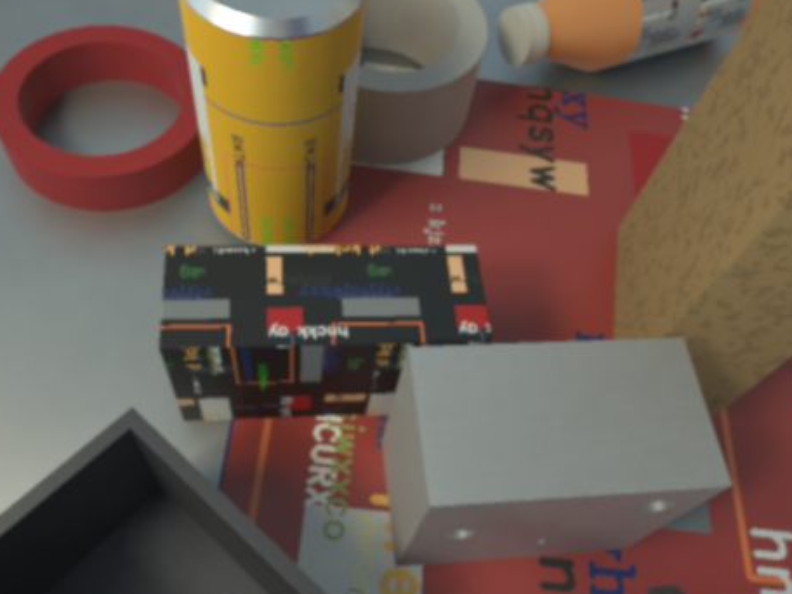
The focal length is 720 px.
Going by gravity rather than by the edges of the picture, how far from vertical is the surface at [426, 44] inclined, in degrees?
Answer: 0
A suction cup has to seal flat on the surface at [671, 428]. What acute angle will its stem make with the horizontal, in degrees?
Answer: 90
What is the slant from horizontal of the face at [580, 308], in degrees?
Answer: 0
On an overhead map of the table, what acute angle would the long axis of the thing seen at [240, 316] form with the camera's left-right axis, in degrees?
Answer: 5
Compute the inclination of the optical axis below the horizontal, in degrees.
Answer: 56
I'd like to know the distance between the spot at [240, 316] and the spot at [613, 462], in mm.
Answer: 132
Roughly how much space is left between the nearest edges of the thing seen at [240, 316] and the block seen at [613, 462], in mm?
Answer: 11
